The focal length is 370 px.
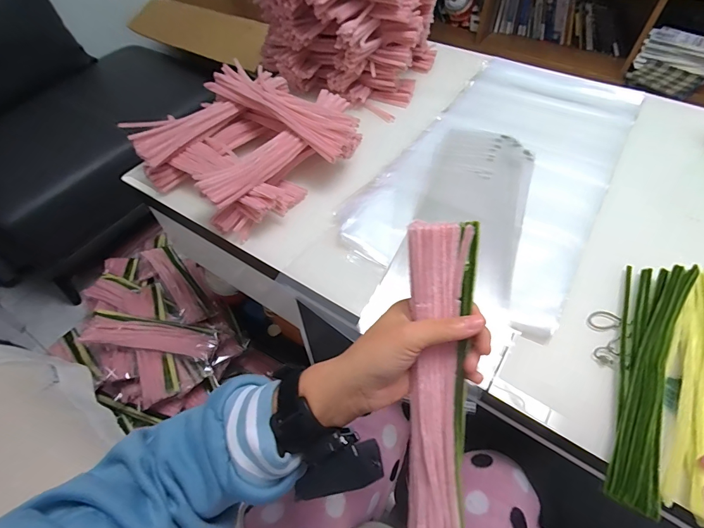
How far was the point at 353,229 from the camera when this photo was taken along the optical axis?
54.3 cm

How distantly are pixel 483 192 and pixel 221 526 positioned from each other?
53.2 centimetres

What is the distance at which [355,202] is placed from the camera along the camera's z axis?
577mm

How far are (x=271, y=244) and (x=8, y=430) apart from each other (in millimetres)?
544

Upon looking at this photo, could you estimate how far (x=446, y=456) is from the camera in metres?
0.29

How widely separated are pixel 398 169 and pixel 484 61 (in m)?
0.46

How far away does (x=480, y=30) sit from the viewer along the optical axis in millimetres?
2088

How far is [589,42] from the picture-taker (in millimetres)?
2004

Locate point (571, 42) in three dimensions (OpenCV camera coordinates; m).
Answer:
(1.227, -1.241, 2.065)

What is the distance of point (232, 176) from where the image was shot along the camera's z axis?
0.54m

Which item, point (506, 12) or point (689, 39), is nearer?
point (689, 39)

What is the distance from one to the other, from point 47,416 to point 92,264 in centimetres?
58.3

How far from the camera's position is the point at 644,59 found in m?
1.69

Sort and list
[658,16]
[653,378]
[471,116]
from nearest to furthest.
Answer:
[653,378], [471,116], [658,16]

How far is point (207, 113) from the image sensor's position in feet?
2.20

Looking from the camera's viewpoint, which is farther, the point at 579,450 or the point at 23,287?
the point at 23,287

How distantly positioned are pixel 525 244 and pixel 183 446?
1.568 ft

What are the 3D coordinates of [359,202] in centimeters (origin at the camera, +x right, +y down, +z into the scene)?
(1.1, -9.5, 57.6)

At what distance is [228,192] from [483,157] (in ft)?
1.36

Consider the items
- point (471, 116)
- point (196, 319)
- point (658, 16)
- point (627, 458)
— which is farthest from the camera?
point (658, 16)

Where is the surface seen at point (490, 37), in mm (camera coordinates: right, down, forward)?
(821, -1344, 2191)

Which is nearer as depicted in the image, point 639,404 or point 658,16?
point 639,404

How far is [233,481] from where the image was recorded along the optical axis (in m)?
0.28
